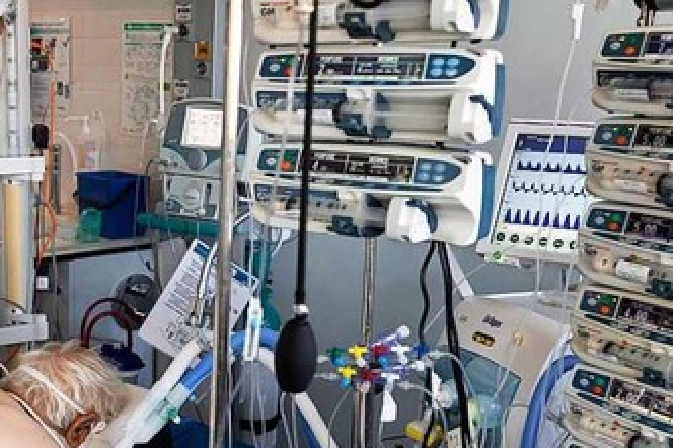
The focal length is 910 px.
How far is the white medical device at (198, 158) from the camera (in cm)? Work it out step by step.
Opposite edges: (205, 98), (205, 219)
Actual size ≈ 34.7 cm
Size in pixels = 219 − 98 = 121 px
Distance from the camera = focal length × actual size / size in pixels = 910 × 34.7 / 121 = 261.0 cm
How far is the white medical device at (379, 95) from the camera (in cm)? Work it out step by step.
Opposite edges: (251, 91), (504, 98)
Actual size ≈ 37.5 cm
Size in pixels = √((504 − 251)² + (98 − 91)²) = 253 px
Distance from the camera = focal length × actual size / size in pixels = 910 × 37.5 / 253 = 134.9 cm
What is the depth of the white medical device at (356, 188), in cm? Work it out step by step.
Opposite edges: (246, 179), (493, 202)
Actual size ≈ 36.9 cm
Size in pixels = √((493 − 246)² + (202 − 179)²) = 248 px
Distance from the camera = focal length × actual size / size in pixels = 910 × 36.9 / 248 = 135.4 cm
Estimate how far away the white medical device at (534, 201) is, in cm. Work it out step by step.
Opposite edges: (557, 120), (522, 264)
Actual size ≈ 33.1 cm
Size in pixels = √((557 − 522)² + (264 − 120)²) = 148 px
Distance from the camera = focal length × actual size / size in pixels = 910 × 33.1 / 148 = 203.5 cm
